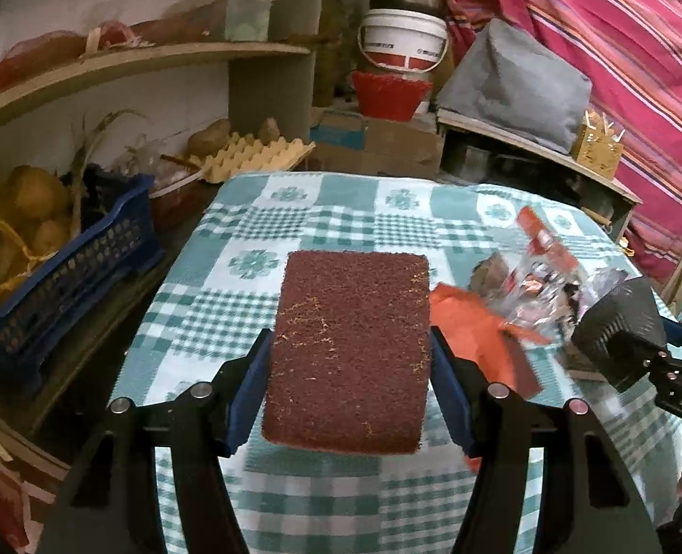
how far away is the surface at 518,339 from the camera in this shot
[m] The camera is 0.208 meters from the surface at 518,339.
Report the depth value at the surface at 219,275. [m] Its depth is about 0.261 meters.
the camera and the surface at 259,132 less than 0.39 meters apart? No
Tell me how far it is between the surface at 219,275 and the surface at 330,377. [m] About 0.200 meters apart.
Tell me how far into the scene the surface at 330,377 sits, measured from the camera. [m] About 0.098 meters from the camera.
